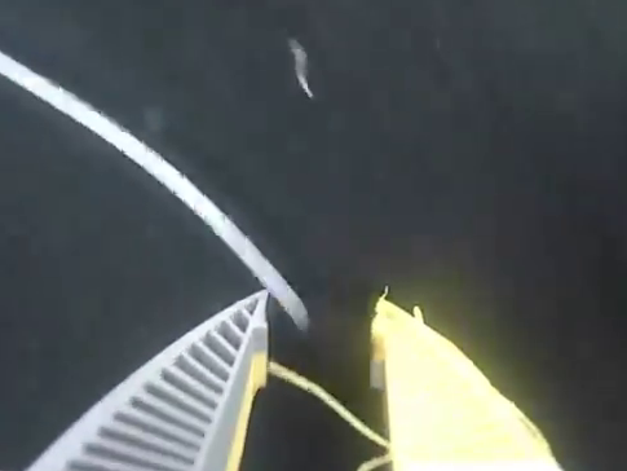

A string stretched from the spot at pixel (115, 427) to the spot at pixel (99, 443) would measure 4 millimetres.
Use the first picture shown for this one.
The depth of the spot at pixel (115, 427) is 89 millimetres.
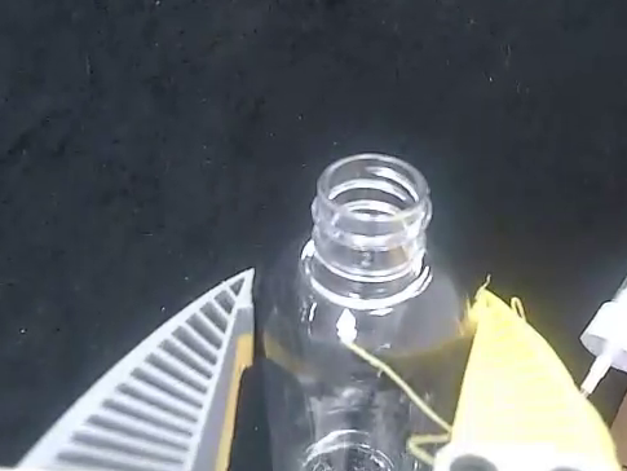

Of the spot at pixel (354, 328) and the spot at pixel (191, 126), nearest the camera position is the spot at pixel (354, 328).
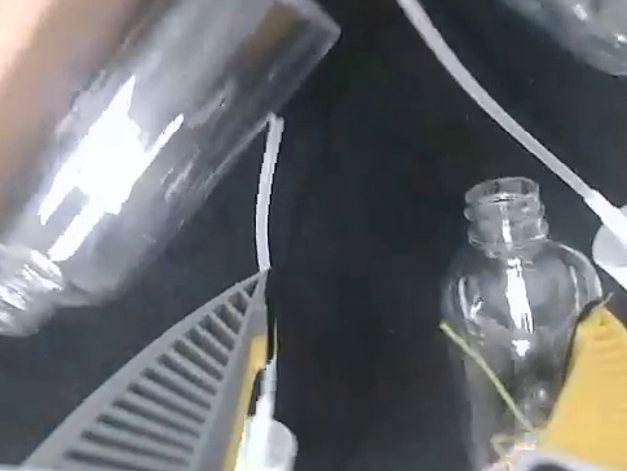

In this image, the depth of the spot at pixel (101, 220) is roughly 140 millimetres.
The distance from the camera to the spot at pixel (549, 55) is 154 millimetres.
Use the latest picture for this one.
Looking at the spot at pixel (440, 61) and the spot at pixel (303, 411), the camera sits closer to the spot at pixel (440, 61).
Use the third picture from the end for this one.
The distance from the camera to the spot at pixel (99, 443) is 86 millimetres.
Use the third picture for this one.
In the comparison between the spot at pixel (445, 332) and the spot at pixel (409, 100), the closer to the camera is the spot at pixel (409, 100).
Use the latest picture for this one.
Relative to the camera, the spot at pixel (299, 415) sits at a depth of 201 millimetres.
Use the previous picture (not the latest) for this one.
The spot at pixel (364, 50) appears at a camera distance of 229 millimetres.
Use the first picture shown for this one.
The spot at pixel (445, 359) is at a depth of 104 millimetres.
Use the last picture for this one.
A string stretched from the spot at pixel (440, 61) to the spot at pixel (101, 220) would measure 96 millimetres.
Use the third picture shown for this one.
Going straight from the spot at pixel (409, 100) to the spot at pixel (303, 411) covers 108 millimetres.
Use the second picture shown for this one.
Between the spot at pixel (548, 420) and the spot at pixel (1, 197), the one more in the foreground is the spot at pixel (548, 420).
